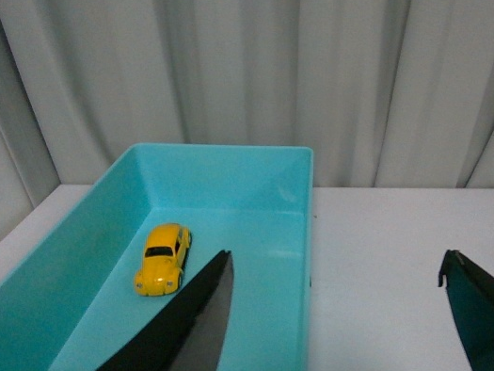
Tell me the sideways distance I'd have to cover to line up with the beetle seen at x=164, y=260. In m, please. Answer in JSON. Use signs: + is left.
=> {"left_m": 0.152}
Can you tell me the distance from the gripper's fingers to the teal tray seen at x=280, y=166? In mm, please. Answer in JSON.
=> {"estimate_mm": 395}
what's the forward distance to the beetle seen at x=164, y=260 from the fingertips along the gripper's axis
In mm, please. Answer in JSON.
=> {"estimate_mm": 225}
